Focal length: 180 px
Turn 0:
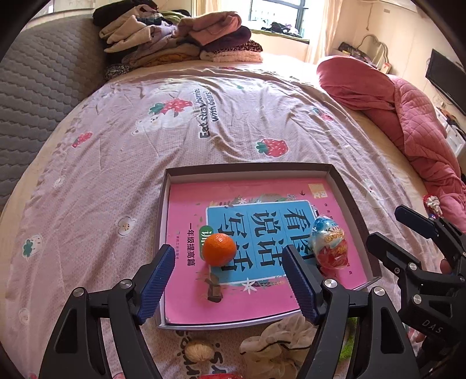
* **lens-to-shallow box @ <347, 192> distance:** 10.6 inches.
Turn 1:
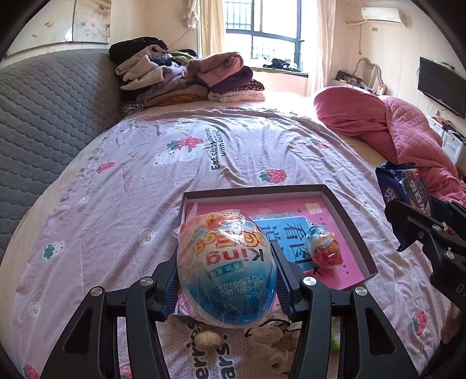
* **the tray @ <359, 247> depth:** 9.7 inches.
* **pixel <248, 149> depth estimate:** 20.2 inches.
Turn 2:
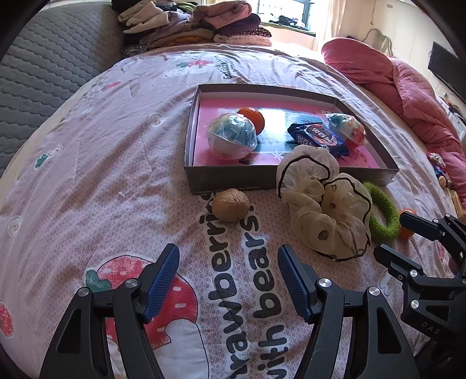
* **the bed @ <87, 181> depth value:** 7.0 inches.
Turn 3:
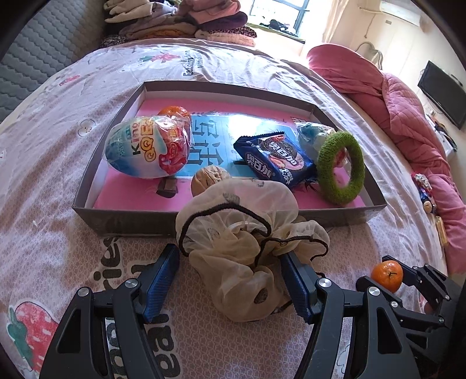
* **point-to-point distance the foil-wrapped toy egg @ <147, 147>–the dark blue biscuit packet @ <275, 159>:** 4.3 inches.
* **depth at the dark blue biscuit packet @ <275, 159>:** 6.2 inches.
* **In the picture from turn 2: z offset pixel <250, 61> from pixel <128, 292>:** 16.1 inches.
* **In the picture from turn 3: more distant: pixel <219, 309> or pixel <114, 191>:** Pixel <114, 191>.
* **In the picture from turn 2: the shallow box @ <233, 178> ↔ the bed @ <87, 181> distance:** 7.4 inches.
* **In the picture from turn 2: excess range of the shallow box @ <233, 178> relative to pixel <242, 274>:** 1.4 inches.
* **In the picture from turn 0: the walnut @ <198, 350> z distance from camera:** 5.3 inches.
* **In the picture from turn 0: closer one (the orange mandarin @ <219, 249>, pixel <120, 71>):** The orange mandarin @ <219, 249>.
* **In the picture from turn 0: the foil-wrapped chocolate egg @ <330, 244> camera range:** 7.5 inches.
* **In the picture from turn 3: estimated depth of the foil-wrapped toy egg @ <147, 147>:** 4.4 inches.
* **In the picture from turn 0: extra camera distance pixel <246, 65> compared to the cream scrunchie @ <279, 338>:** 24.7 inches.
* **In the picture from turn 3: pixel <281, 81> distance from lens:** 15.5 inches.
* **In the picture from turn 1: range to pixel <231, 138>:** 22.1 inches.
